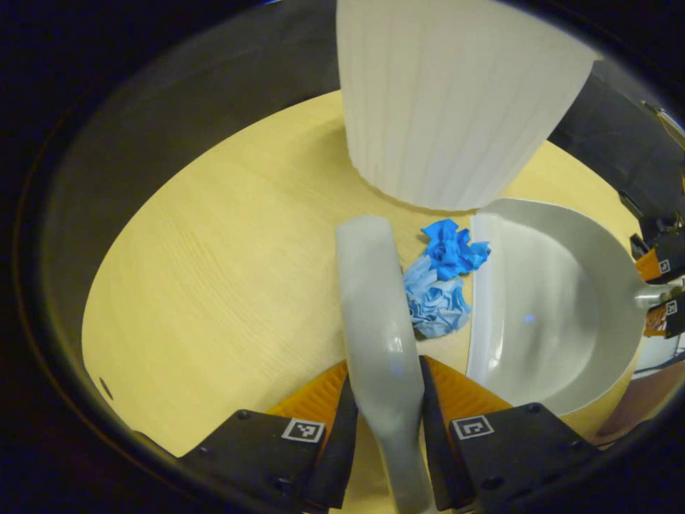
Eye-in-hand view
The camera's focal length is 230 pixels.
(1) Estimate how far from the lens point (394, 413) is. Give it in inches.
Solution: 3.4 in
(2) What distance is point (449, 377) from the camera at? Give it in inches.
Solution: 3.9 in
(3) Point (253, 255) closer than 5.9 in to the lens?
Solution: No
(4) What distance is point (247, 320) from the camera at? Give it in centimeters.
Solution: 16.7 cm
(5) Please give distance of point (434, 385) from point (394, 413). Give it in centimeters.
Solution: 2.7 cm
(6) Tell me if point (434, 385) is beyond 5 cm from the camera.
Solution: Yes
